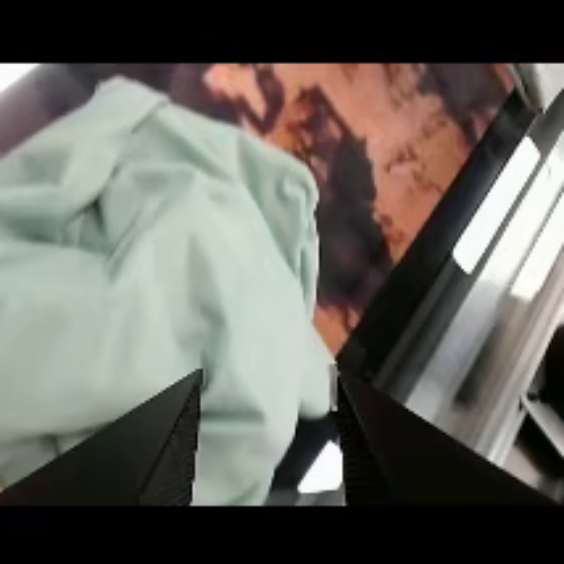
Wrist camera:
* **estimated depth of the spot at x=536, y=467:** 61 centimeters
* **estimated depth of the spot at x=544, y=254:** 65 centimeters
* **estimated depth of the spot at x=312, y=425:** 47 centimeters
